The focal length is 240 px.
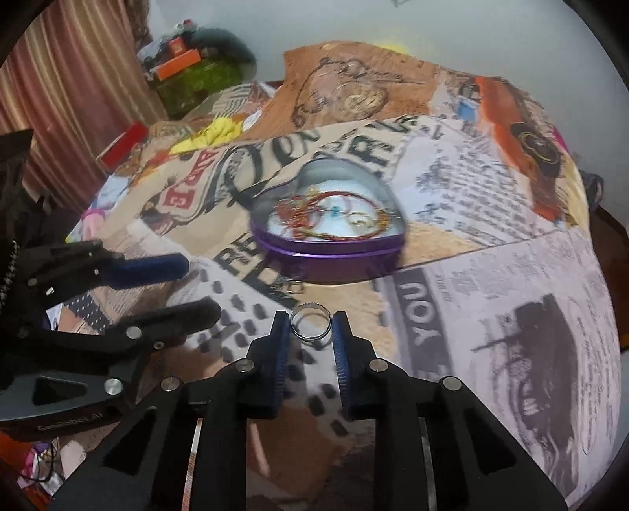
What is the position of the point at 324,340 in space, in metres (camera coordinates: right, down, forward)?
(0.010, 0.045, 0.130)

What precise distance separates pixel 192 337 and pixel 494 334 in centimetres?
18.5

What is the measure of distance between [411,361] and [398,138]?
20.6 centimetres

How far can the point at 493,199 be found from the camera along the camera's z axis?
6.60 inches

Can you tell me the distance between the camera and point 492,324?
0.113 metres

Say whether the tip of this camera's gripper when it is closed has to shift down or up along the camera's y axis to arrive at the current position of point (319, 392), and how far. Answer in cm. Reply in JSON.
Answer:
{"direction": "down", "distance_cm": 3.0}

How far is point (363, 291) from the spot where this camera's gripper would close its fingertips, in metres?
0.043

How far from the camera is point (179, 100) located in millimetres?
1183

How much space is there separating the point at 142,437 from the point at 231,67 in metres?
1.838

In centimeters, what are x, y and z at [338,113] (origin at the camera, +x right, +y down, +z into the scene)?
(6.5, -29.9, 42.8)

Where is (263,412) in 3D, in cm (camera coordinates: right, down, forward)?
(-1.3, 4.7, 6.4)

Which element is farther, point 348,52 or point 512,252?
point 348,52

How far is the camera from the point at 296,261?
144mm

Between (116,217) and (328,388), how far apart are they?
36.5 centimetres

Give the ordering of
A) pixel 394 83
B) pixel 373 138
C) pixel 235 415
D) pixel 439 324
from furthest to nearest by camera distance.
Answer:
pixel 394 83
pixel 373 138
pixel 439 324
pixel 235 415

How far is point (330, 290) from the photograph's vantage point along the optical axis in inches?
5.96

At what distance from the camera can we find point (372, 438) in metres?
0.092

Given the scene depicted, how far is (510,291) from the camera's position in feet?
0.404

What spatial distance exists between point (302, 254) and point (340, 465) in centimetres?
11.4

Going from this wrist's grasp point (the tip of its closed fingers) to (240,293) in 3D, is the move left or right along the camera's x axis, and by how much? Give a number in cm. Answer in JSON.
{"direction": "left", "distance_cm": 4.3}

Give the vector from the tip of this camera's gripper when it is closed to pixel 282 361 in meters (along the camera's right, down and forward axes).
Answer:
(-0.010, 0.001, -0.045)

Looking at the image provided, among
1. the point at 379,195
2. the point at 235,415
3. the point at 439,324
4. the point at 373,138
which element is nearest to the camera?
the point at 235,415

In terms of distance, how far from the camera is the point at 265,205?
0.532ft

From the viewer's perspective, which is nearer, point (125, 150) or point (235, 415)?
point (235, 415)

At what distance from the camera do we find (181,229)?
0.222m

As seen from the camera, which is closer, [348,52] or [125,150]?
[348,52]

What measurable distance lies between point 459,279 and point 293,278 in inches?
4.41
